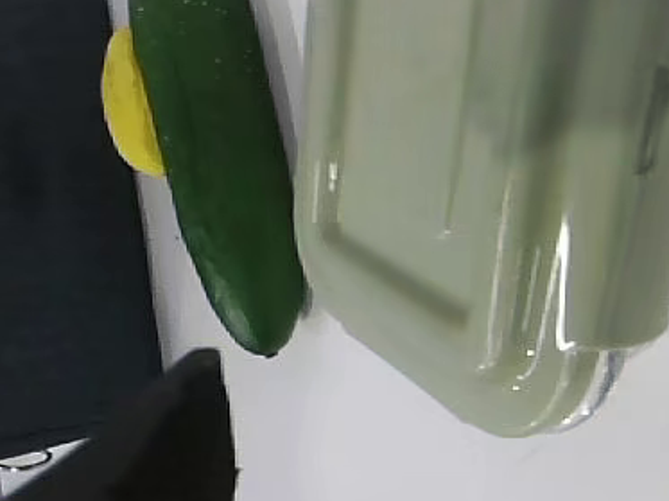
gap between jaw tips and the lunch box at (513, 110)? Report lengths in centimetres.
5.8 cm.
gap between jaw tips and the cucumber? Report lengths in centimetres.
22.2 cm.
